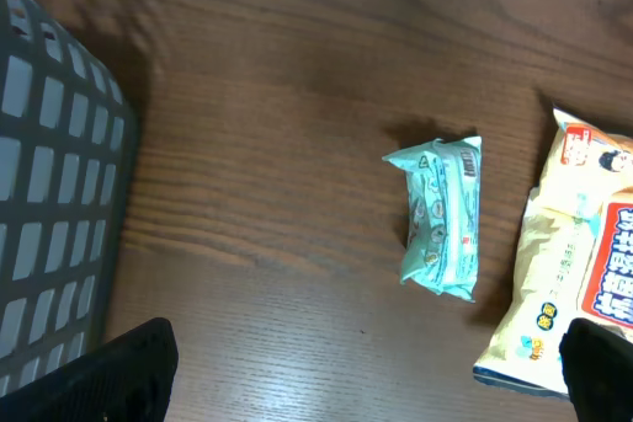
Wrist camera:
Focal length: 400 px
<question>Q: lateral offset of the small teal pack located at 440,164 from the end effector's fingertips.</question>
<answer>right by 5.3 cm</answer>
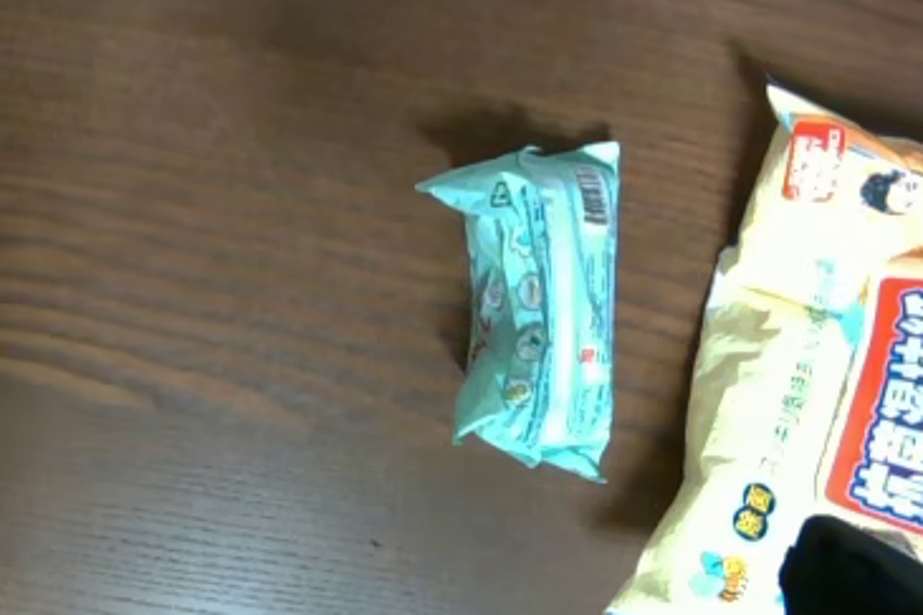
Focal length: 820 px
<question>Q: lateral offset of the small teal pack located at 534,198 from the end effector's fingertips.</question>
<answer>right by 5.3 cm</answer>
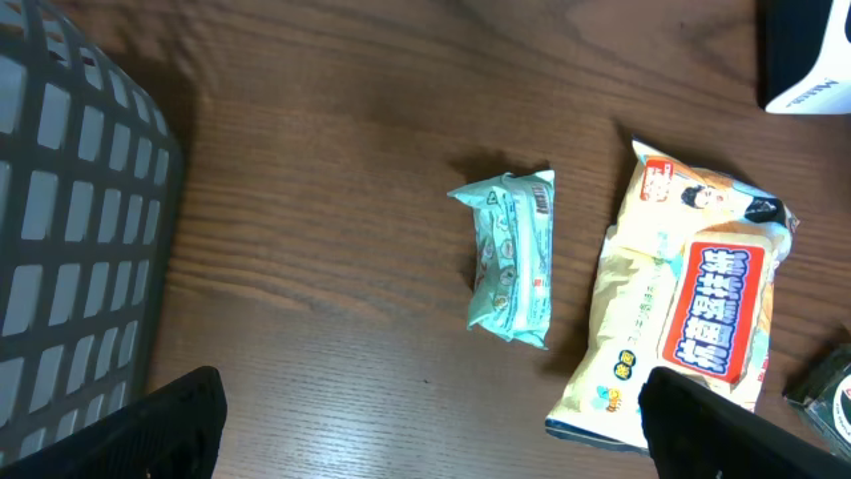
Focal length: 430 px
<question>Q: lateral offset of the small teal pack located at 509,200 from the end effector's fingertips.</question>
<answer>right by 5.3 cm</answer>
